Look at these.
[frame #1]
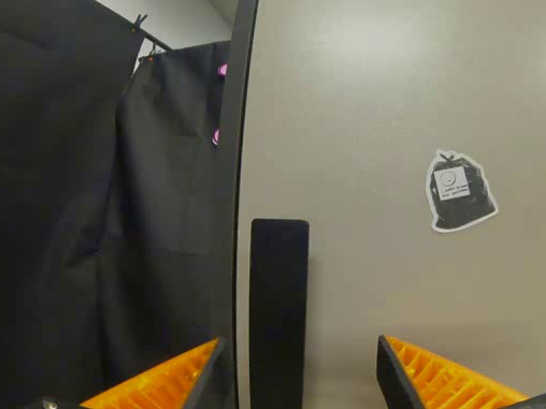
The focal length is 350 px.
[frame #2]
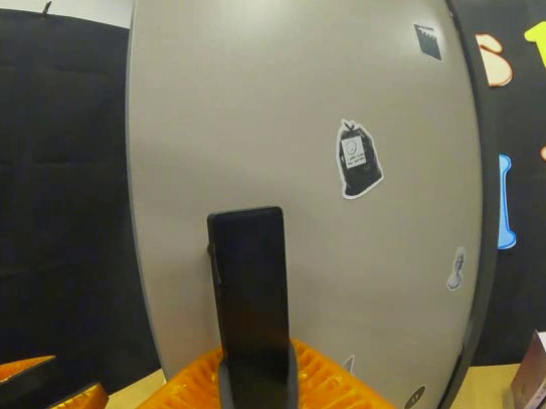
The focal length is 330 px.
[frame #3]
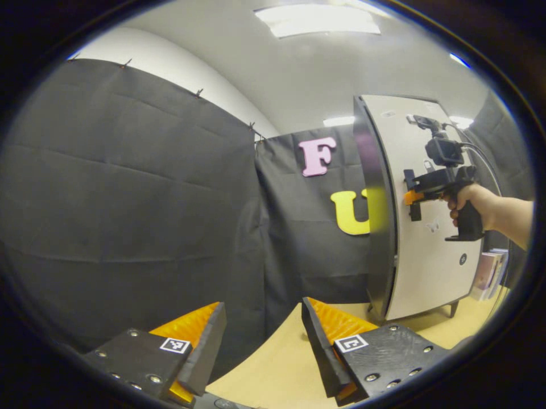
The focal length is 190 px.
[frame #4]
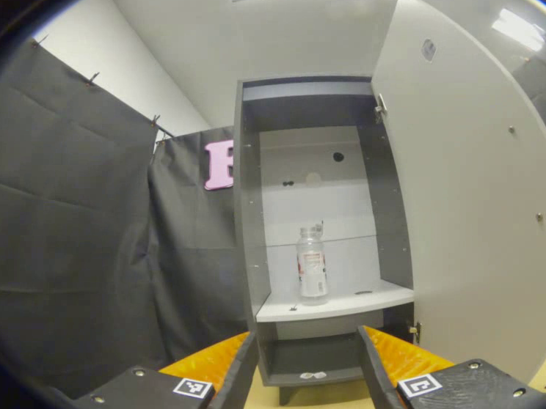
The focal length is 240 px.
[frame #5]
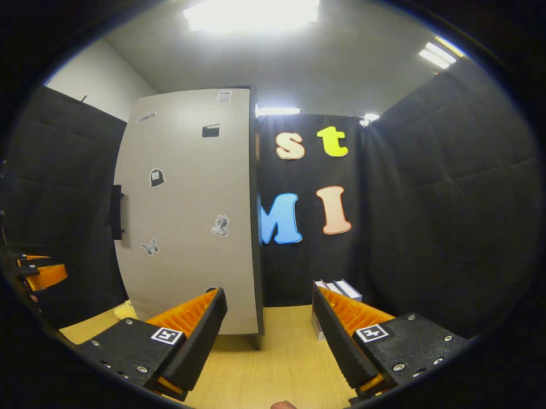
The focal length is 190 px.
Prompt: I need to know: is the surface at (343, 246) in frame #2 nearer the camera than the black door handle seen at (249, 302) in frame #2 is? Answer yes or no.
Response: No

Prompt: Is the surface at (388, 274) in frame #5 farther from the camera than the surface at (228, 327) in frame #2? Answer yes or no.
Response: Yes

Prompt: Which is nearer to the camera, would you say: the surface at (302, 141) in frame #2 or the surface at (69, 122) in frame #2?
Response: The surface at (302, 141) in frame #2

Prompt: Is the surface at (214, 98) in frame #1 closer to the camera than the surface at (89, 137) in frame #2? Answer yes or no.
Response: No

